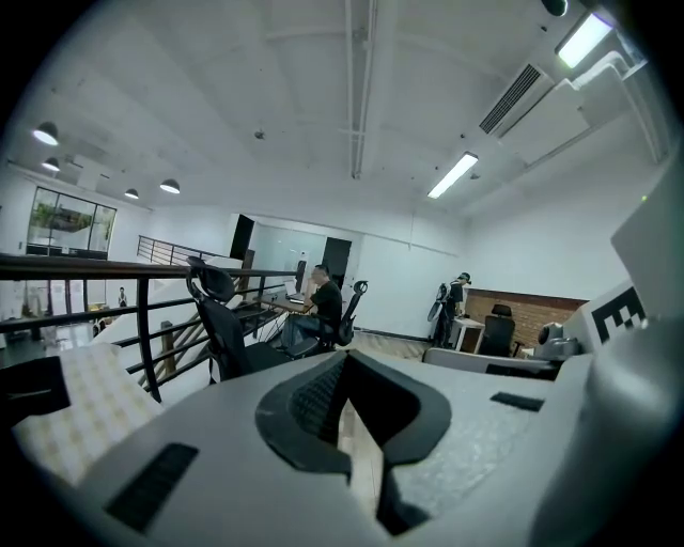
quick q: the spot at pixel x=452, y=271 under 2m from the cam?
(A) Yes (B) No
-> (B) No
Checking: how far is the spot at pixel x=332, y=330 from my camera right now?
(A) 1.94m (B) 3.62m (C) 1.04m
-> (A) 1.94m
How much distance separates the camera from the spot at pixel x=418, y=141?
(A) 8.45m (B) 2.03m (C) 17.26m (D) 4.14m
-> (B) 2.03m
